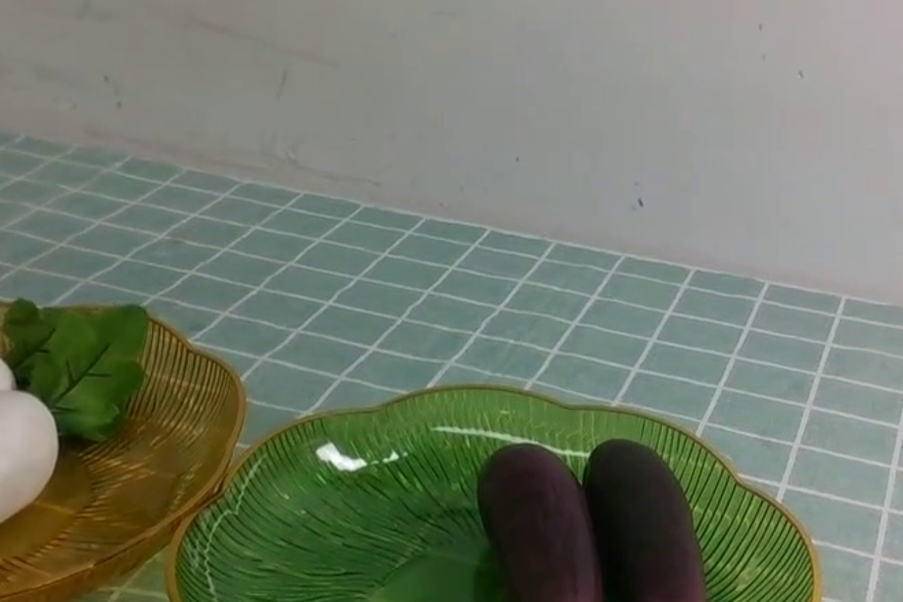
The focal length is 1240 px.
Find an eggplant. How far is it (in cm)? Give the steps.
Pixel: (647, 542)
Opposite edges: (622, 600), (705, 579)
Size in the image = √((705 − 622)² + (600 − 579)²) = 86 px
Actual size ≈ 3.3 cm
Distance = focal length × actual size ÷ size in the image = 1240 × 3.3 ÷ 86 = 47.6 cm
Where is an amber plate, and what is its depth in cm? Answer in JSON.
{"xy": [136, 480], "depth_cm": 58.4}
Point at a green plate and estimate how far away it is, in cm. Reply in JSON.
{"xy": [336, 586], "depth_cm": 52.8}
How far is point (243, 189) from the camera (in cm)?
92.1
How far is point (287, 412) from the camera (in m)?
0.651
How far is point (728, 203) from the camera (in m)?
0.819
